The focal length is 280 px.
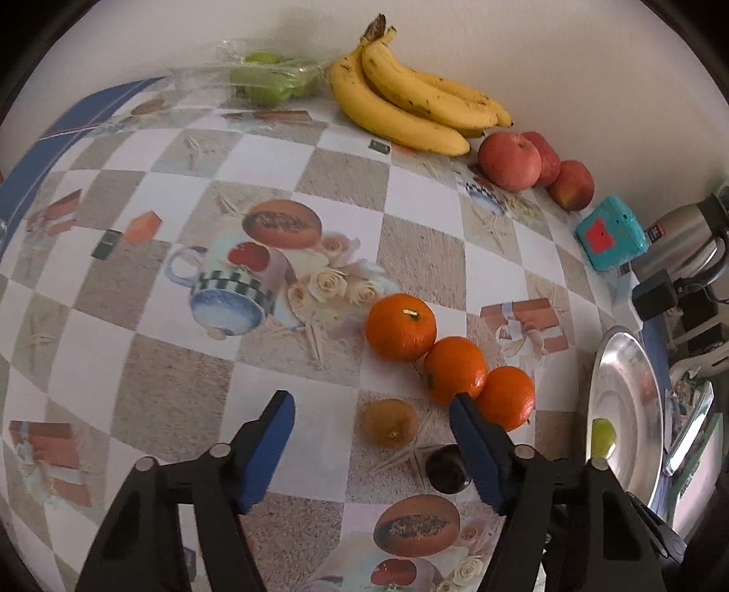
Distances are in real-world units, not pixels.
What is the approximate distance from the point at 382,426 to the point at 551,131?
0.47m

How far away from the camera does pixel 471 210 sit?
22.5 cm

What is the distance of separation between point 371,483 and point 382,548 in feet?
0.13

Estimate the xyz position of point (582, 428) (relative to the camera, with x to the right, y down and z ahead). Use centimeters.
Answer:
(16.1, 8.1, 15.4)

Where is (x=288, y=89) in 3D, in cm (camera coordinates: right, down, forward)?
(-8.1, -23.3, 20.2)

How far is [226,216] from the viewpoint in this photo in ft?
0.52

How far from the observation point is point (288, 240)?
0.17 meters

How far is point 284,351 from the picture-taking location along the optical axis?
141mm

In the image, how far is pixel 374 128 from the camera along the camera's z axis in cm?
22.4

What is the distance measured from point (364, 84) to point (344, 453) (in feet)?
1.02

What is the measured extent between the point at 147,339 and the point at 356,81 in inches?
11.10

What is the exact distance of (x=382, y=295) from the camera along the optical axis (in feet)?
0.55

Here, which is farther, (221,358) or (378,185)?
(378,185)

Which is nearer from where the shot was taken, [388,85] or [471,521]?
[471,521]

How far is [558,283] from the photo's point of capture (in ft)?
0.76

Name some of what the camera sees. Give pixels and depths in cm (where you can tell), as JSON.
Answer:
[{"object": "tablecloth", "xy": [410, 237], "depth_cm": 19.0}, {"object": "clear crinkly bag", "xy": [269, 77]}, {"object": "teal box", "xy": [611, 232]}]

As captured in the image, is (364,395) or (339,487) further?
(364,395)

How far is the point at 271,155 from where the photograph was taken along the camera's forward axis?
0.19 m
